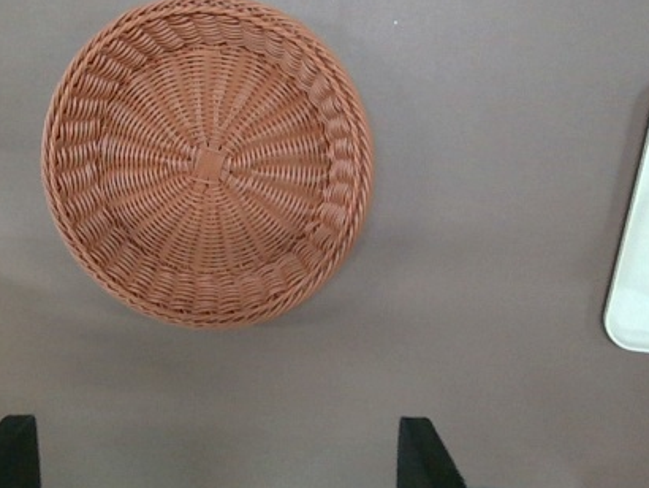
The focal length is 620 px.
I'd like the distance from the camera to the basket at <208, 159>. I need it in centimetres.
56.9
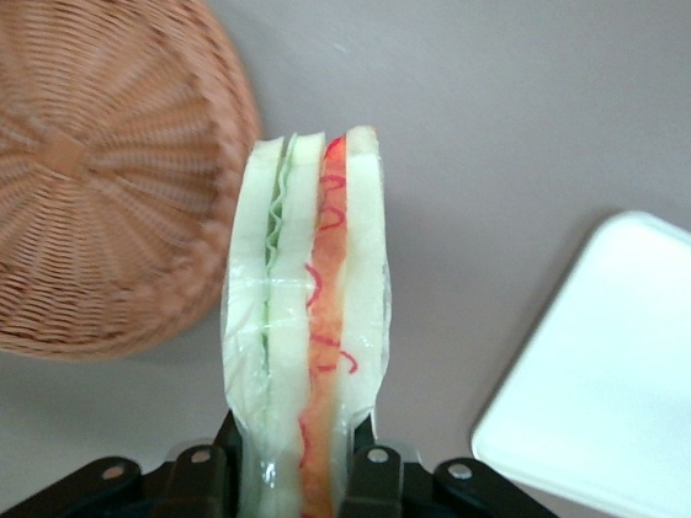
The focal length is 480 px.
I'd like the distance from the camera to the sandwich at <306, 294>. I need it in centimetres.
12.8
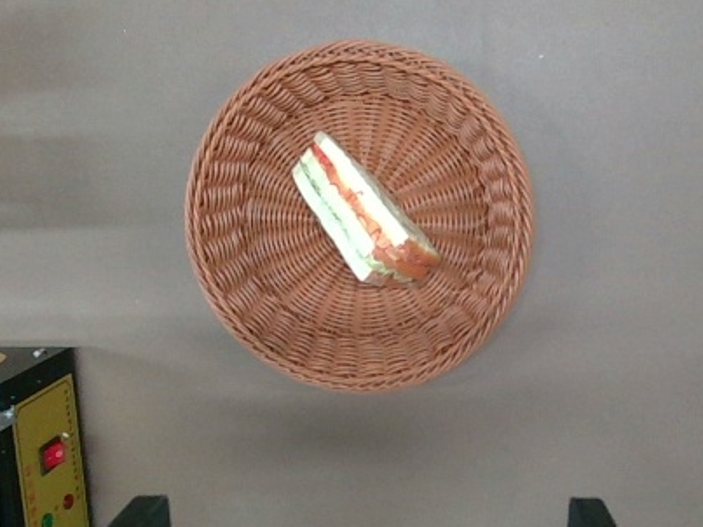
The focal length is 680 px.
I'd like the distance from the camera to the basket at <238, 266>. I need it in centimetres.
62.2
